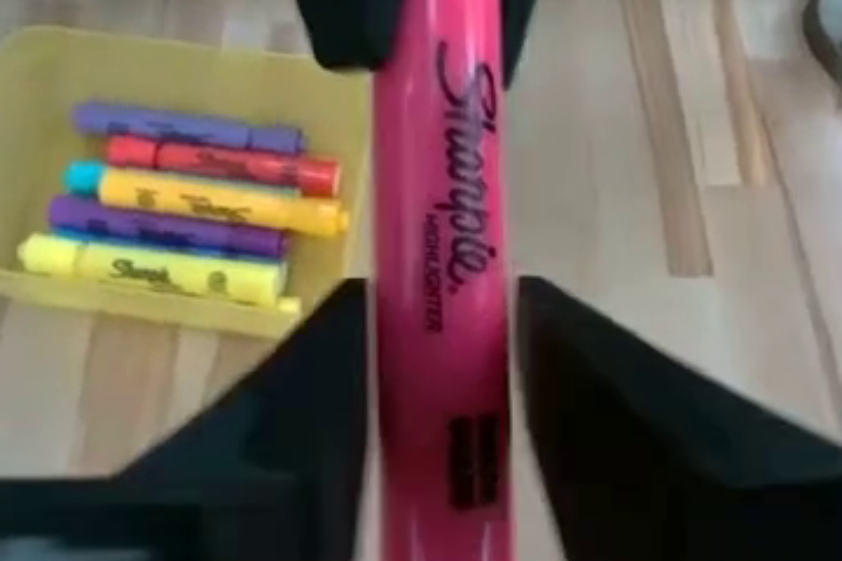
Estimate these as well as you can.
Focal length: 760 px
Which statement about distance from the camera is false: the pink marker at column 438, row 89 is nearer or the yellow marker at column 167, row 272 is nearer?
The yellow marker is nearer.

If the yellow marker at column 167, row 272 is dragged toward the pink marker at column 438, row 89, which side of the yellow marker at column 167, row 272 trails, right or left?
Left.

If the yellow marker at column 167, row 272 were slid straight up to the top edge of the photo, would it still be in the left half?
Yes.

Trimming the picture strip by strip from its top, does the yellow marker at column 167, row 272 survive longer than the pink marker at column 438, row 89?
Yes.

